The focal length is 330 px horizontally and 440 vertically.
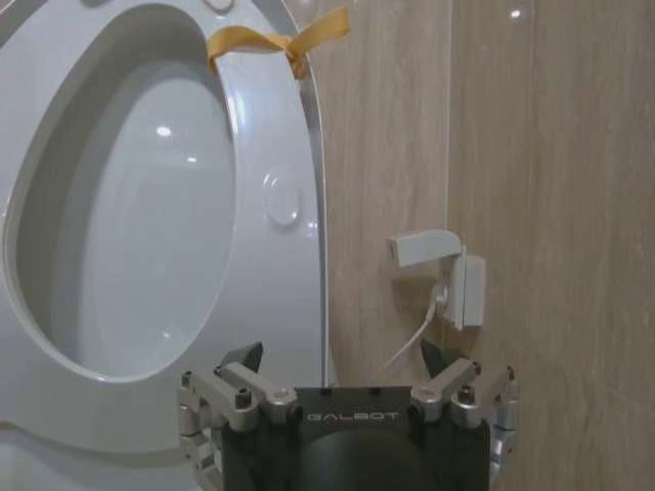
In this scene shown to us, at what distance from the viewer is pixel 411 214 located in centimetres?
63.2

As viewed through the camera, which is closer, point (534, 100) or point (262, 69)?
point (262, 69)

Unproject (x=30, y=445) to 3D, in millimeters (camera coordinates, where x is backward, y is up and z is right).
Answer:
(-312, -137, -288)

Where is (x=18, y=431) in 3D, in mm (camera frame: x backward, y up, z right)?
(-308, -125, -295)

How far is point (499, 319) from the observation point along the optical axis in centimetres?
56.3

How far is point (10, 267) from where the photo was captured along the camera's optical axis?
0.285m

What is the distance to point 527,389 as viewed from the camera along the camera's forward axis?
49.6 centimetres

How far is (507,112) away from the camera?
1.766 ft

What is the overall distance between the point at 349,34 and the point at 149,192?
0.457 m

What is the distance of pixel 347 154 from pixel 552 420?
1.480 ft

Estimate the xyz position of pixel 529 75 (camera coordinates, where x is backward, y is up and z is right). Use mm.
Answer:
(-486, 197, 290)

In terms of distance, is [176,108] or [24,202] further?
[176,108]

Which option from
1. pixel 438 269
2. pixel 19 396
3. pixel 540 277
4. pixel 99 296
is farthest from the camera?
pixel 438 269

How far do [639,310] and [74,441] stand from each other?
1.798 feet

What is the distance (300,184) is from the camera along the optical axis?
31.3 centimetres

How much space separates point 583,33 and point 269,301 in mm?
434

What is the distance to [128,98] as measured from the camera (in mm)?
377

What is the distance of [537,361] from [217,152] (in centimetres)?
48.3

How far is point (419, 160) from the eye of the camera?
63.9 cm

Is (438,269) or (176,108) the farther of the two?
(438,269)

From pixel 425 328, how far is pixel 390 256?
0.120 m

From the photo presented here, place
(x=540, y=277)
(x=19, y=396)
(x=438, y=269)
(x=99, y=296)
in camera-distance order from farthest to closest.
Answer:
(x=438, y=269) → (x=540, y=277) → (x=99, y=296) → (x=19, y=396)

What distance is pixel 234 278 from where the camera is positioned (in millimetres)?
294
